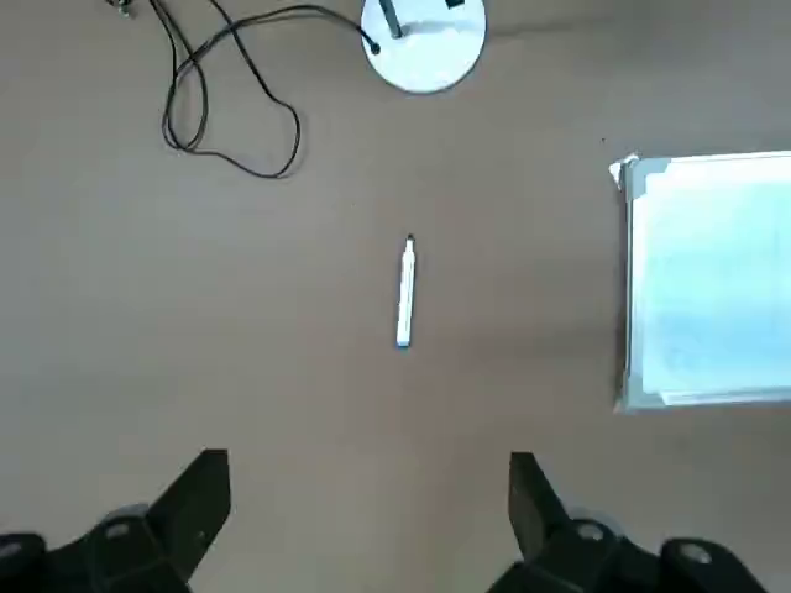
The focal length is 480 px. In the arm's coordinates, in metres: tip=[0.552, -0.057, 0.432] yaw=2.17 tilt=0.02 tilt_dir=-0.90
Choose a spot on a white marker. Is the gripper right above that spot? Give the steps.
White marker: at (408, 260)
Going straight down, the gripper lands at: (403, 300)
Offset right in the picture ≈ 0.005 m
Offset up in the picture ≈ 0.048 m
Picture right, in the arm's axes = (cos(yaw), sin(yaw)) = (cos(2.17), sin(2.17)) = (-0.564, 0.826)
Picture up, in the arm's axes = (-sin(yaw), cos(yaw)) = (-0.826, -0.564)
Move = offset right × picture right + offset up × picture up = 0.005 × (-0.564, 0.826) + 0.048 × (-0.826, -0.564) = (-0.042, -0.023) m
New position = tip + move = (0.552, -0.057) + (-0.042, -0.023) = (0.510, -0.080) m
Length of the move = √((-0.042)² + (-0.023)²) = 0.048 m
Lined up (within 0.02 m)? 0.048 ≥ 0.02, so no
